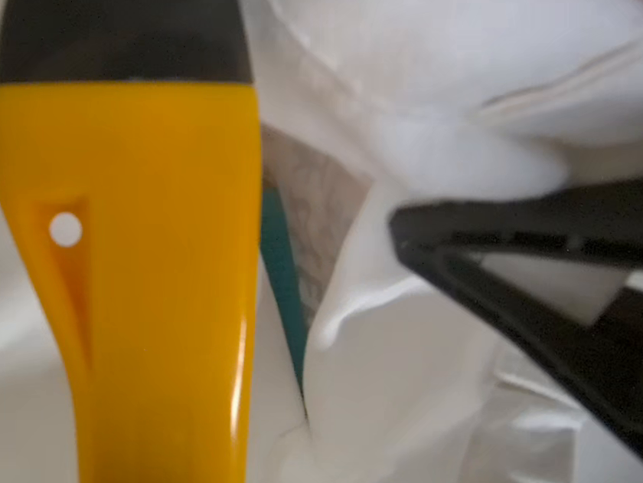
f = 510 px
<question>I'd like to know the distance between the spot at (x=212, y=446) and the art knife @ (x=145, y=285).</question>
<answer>It's about 24 mm.</answer>
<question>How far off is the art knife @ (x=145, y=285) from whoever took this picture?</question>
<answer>It's roughly 67 mm from the lens.</answer>
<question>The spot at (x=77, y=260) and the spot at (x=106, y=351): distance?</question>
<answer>About 13 mm apart.</answer>
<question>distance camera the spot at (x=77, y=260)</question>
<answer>About 64 mm from the camera.</answer>
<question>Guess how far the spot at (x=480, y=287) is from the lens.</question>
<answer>About 147 mm from the camera.</answer>
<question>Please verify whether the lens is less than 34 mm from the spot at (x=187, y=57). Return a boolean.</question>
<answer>false</answer>
